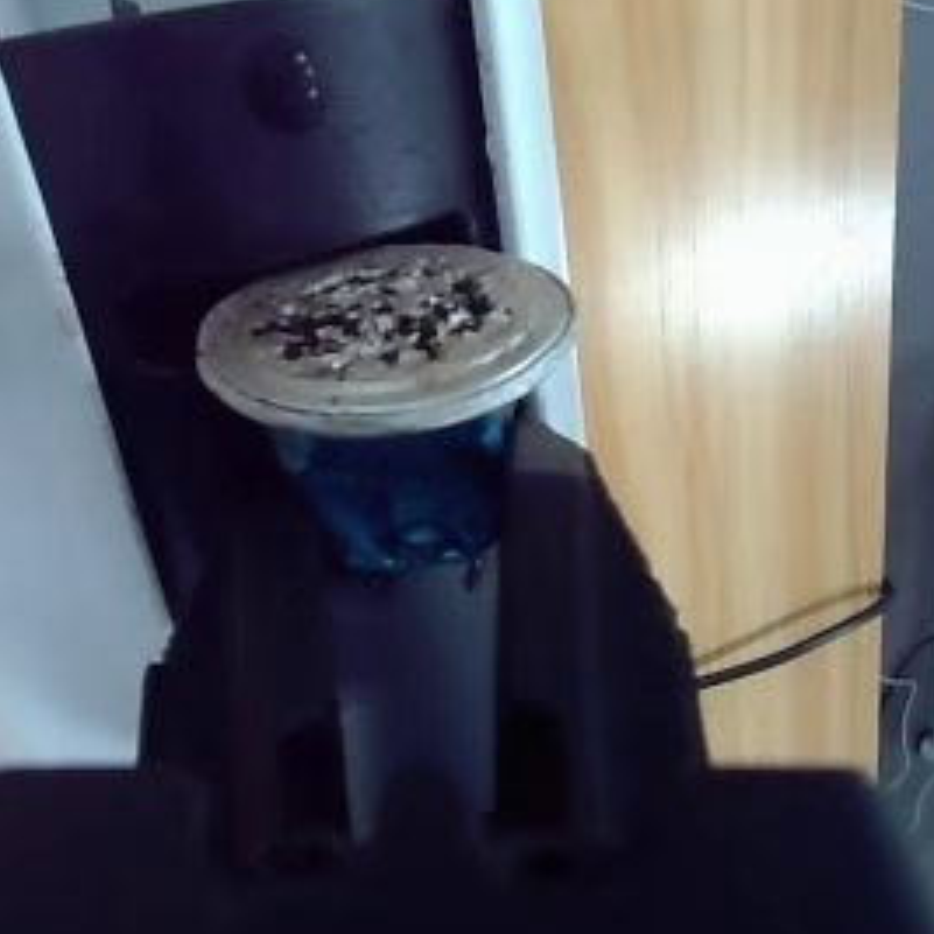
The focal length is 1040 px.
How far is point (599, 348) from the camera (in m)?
0.404
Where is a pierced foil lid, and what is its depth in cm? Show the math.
Pixel: (400, 337)
Endpoints: (201, 341), (568, 341)
Size in pixels = 568 - 201 = 367 px
True size ≈ 3.5 cm
Depth = focal length * true size / size in pixels = 1040 * 3.5 / 367 = 9.9 cm
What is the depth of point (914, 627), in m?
1.919
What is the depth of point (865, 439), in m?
0.496
